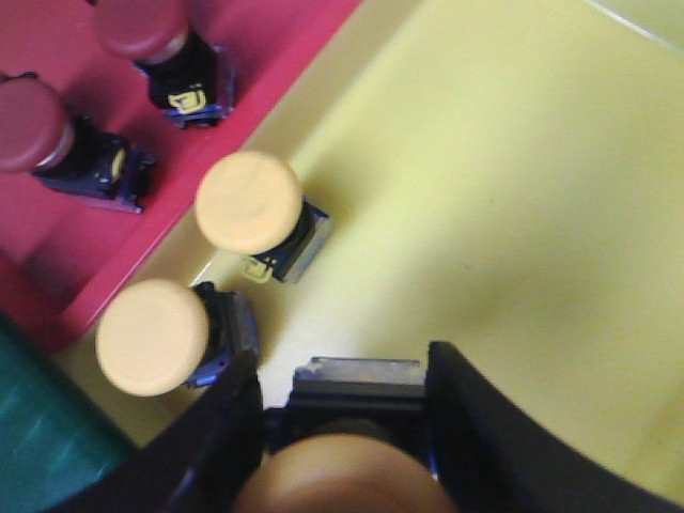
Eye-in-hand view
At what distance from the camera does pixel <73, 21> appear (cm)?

Approximately 30.4cm.

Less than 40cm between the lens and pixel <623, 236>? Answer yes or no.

Yes.

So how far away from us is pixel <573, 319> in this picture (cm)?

Approximately 23.6cm.

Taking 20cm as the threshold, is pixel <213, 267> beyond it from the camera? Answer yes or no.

Yes.

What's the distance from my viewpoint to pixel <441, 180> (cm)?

Approximately 25.8cm.

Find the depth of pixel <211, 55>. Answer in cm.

Approximately 24.7cm.

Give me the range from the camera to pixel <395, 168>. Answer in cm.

Approximately 26.3cm.

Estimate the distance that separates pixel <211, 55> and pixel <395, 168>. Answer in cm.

Approximately 10.3cm.

